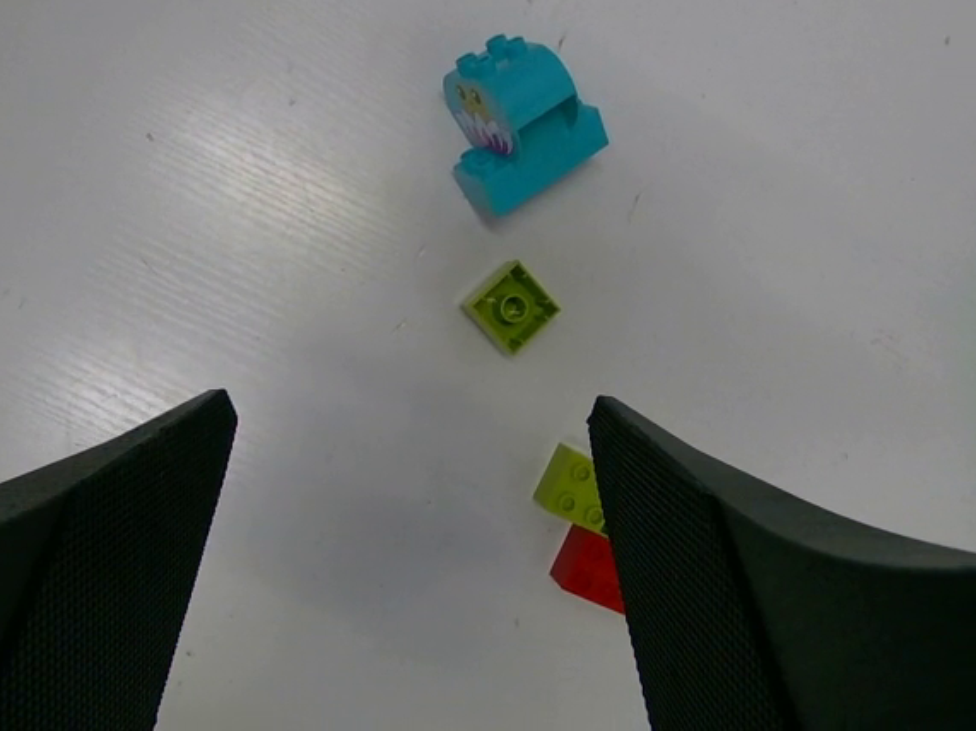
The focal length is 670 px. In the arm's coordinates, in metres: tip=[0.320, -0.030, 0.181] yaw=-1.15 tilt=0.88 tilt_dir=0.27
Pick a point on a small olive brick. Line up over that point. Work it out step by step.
Small olive brick: pixel (510, 306)
Spot straight below the gripper: (359, 357)
Gap right in the image: about 0.071 m
Gap up in the image: about 0.025 m
Image right, in the arm's axes = (cos(yaw), sin(yaw)) = (cos(-1.15), sin(-1.15)) = (0.408, -0.913)
Image up, in the arm's axes = (-sin(yaw), cos(yaw)) = (0.913, 0.408)
Move = gap right * image right + gap up * image up = 0.071 * (0.408, -0.913) + 0.025 * (0.913, 0.408) = (0.052, -0.055) m
Target = tip + move = (0.320, -0.030) + (0.052, -0.055) = (0.372, -0.085) m
Distance to move = sqrt(0.052^2 + (-0.055)^2) = 0.076 m
Lined up already (within 0.02 m)? 0.076 >= 0.02, so no
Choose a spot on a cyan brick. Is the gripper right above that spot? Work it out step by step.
Cyan brick: pixel (523, 125)
Spot straight below the gripper: (359, 357)
Gap right in the image: about 0.060 m
Gap up in the image: about 0.097 m
Image right, in the arm's axes = (cos(yaw), sin(yaw)) = (cos(-1.15), sin(-1.15)) = (0.408, -0.913)
Image up, in the arm's axes = (-sin(yaw), cos(yaw)) = (0.913, 0.408)
Move = gap right * image right + gap up * image up = 0.060 * (0.408, -0.913) + 0.097 * (0.913, 0.408) = (0.113, -0.015) m
Target = tip + move = (0.320, -0.030) + (0.113, -0.015) = (0.433, -0.045) m
Distance to move = sqrt(0.113^2 + (-0.015)^2) = 0.114 m
Lined up (within 0.02 m)? 0.114 >= 0.02, so no
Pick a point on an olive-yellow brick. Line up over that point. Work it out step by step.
Olive-yellow brick: pixel (570, 484)
Spot straight below the gripper: (359, 357)
Gap right in the image: about 0.101 m
Gap up in the image: about -0.061 m
Image right, in the arm's axes = (cos(yaw), sin(yaw)) = (cos(-1.15), sin(-1.15)) = (0.408, -0.913)
Image up, in the arm's axes = (-sin(yaw), cos(yaw)) = (0.913, 0.408)
Move = gap right * image right + gap up * image up = 0.101 * (0.408, -0.913) + (-0.061) * (0.913, 0.408) = (-0.014, -0.117) m
Target = tip + move = (0.320, -0.030) + (-0.014, -0.117) = (0.306, -0.147) m
Distance to move = sqrt((-0.014)^2 + (-0.117)^2) = 0.118 m
Lined up already (within 0.02 m)? 0.118 >= 0.02, so no
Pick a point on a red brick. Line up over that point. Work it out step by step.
Red brick: pixel (583, 571)
Spot straight below the gripper: (359, 357)
Gap right in the image: about 0.109 m
Gap up in the image: about -0.104 m
Image right, in the arm's axes = (cos(yaw), sin(yaw)) = (cos(-1.15), sin(-1.15)) = (0.408, -0.913)
Image up, in the arm's axes = (-sin(yaw), cos(yaw)) = (0.913, 0.408)
Move = gap right * image right + gap up * image up = 0.109 * (0.408, -0.913) + (-0.104) * (0.913, 0.408) = (-0.050, -0.142) m
Target = tip + move = (0.320, -0.030) + (-0.050, -0.142) = (0.270, -0.172) m
Distance to move = sqrt((-0.050)^2 + (-0.142)^2) = 0.151 m
Lined up already (within 0.02 m)? 0.151 >= 0.02, so no
